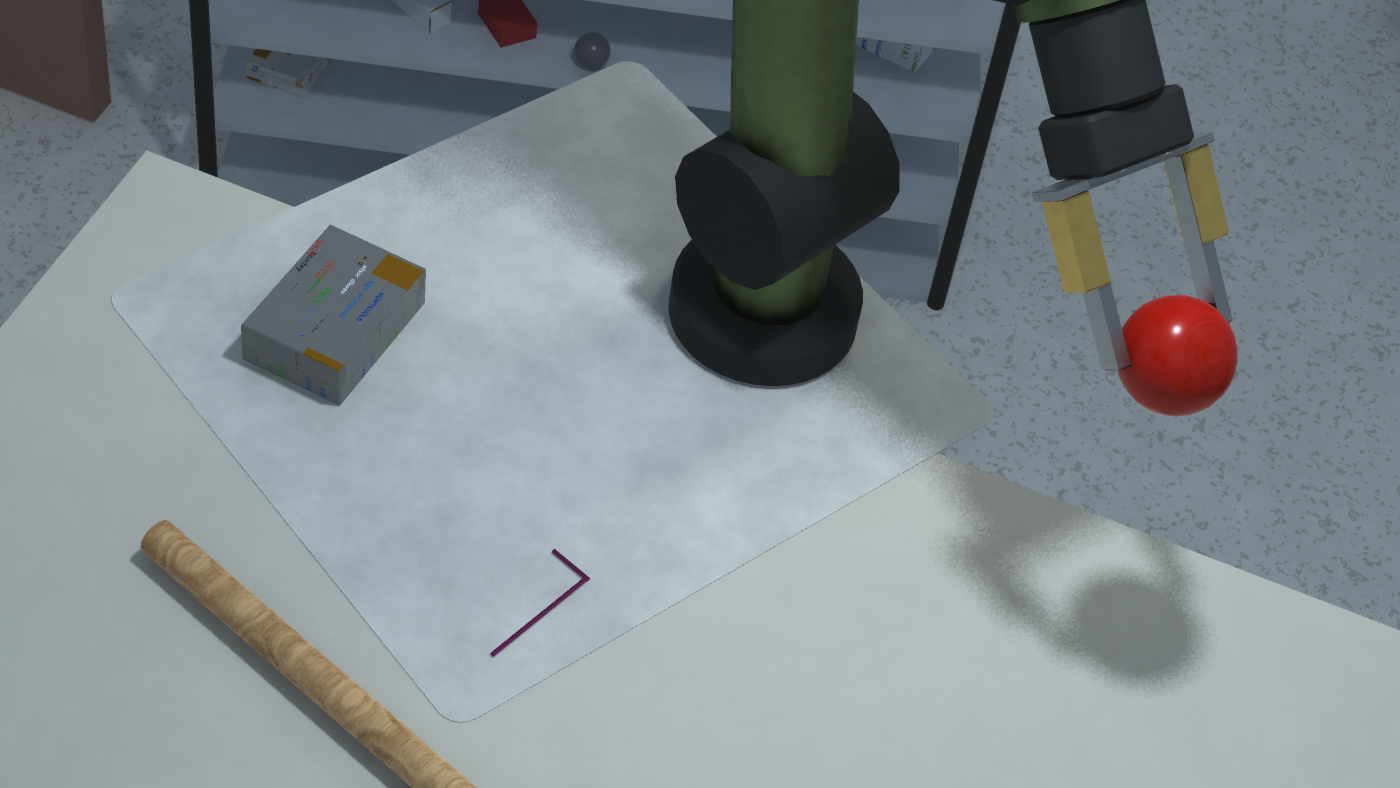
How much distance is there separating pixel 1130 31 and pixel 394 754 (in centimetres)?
59.5

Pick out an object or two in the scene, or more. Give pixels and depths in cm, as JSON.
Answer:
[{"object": "hex key", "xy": [550, 606], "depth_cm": 159.5}]

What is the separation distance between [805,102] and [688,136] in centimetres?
31.3

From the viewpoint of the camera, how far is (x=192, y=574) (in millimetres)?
1558

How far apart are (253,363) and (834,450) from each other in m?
0.394

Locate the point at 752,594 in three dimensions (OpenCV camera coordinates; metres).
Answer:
(0.034, 0.128, 1.622)

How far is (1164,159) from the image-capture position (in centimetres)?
145.0

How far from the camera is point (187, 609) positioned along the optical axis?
1568mm

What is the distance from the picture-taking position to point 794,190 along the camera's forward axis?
5.298 ft

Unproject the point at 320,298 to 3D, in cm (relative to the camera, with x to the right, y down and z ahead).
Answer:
(-25.4, -6.4, 169.4)

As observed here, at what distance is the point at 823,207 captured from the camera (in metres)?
1.630

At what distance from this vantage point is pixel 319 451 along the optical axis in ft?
5.438

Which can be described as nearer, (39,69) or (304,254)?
(304,254)

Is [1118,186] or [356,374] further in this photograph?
[1118,186]

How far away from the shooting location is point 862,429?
5.642 ft

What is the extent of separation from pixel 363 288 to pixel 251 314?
0.077m

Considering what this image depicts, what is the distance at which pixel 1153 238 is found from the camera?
3077 millimetres

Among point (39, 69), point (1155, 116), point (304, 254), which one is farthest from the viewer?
point (39, 69)
